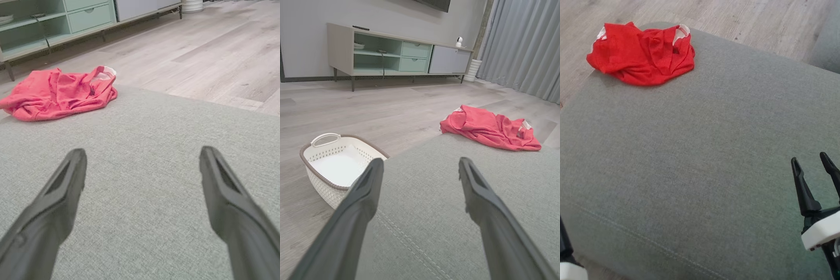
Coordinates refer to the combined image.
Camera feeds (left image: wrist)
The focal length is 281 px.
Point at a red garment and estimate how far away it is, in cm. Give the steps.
Position in the image: (58, 94)
Endpoints: (1, 99), (115, 88)
Apparent size = √((115 - 1)² + (99 - 88)²) = 115 px
True size ≈ 20.2 cm
Distance = focal length · true size / apparent size = 281 · 20.2 / 115 = 49.4 cm
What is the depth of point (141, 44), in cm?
225.3
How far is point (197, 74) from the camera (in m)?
1.534
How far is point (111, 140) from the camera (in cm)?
35.9
